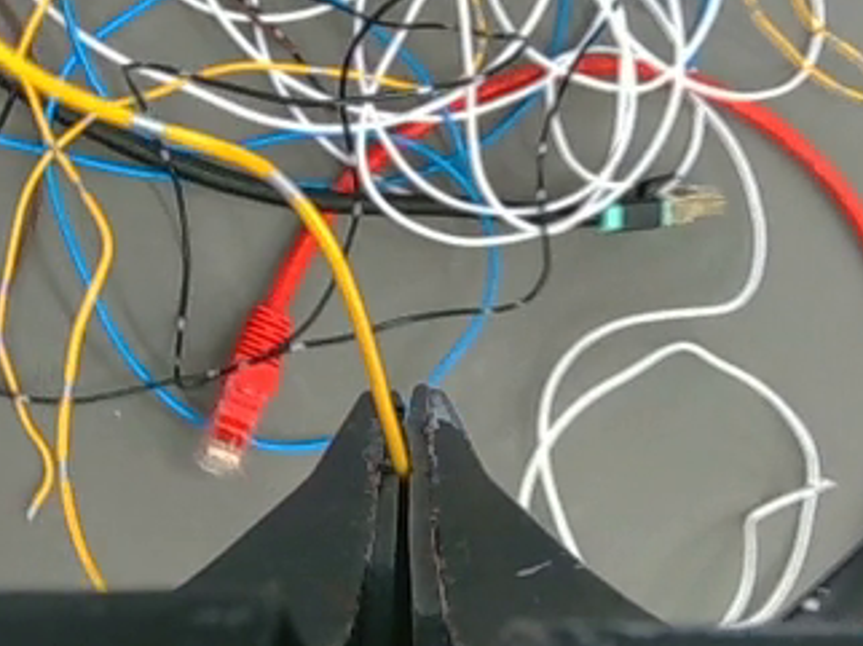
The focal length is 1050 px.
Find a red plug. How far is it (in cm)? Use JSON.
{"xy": [253, 384], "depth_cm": 27.0}
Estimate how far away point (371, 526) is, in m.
0.09
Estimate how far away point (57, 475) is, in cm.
26.4
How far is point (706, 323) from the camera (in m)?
0.33
